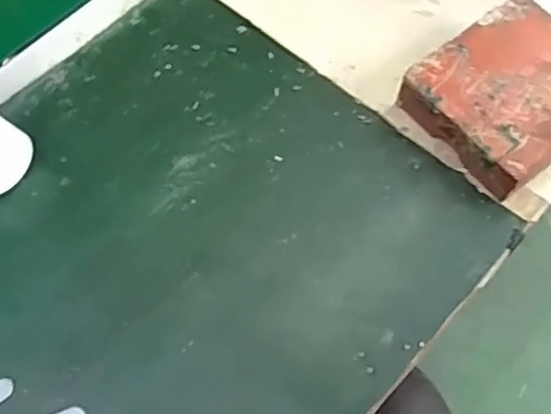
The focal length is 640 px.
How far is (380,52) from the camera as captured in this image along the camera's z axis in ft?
1.99

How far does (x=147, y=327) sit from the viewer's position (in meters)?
0.48

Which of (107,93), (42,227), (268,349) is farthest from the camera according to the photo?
(107,93)

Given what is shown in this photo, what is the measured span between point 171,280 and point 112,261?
2.11 inches

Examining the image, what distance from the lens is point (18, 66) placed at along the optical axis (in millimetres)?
594

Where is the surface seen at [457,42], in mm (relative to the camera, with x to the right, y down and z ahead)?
(154, -140, 561)

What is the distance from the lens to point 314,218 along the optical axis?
524mm

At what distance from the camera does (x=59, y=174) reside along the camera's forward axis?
545 millimetres

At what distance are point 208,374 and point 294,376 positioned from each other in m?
0.06

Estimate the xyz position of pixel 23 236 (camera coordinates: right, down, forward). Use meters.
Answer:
(-0.211, 0.025, 0.521)

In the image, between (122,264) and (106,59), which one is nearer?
(122,264)

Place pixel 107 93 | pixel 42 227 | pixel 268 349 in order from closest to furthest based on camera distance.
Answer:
pixel 268 349, pixel 42 227, pixel 107 93

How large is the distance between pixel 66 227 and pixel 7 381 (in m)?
0.13

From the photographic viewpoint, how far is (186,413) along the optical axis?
454mm

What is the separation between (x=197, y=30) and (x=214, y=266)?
0.24m

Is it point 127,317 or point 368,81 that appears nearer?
point 127,317

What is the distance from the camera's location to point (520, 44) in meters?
0.56

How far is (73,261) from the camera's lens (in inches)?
20.14

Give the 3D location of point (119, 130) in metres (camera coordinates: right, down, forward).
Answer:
(-0.139, -0.068, 0.563)

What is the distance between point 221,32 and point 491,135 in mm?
266

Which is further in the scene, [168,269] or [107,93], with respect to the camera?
[107,93]

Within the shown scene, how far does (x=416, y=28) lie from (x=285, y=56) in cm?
12.8

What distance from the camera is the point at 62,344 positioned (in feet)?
1.57
